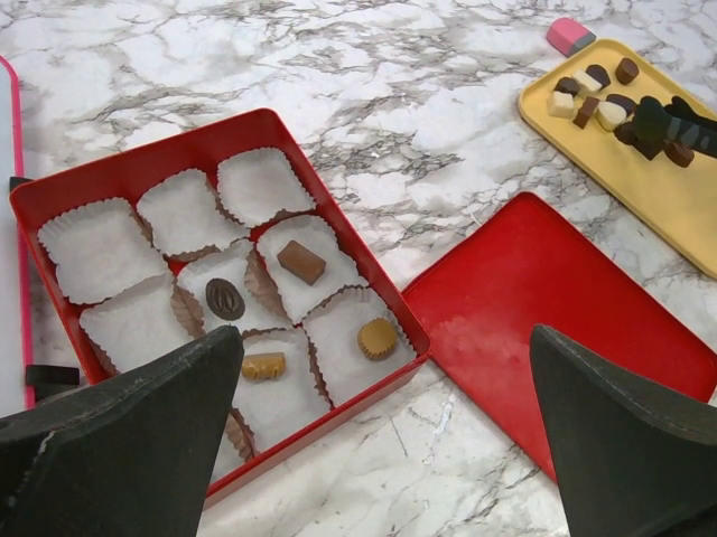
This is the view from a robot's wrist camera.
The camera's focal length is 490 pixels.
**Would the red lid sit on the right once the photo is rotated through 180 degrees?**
no

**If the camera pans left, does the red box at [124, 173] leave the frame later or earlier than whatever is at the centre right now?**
later

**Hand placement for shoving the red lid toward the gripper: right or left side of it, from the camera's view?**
right

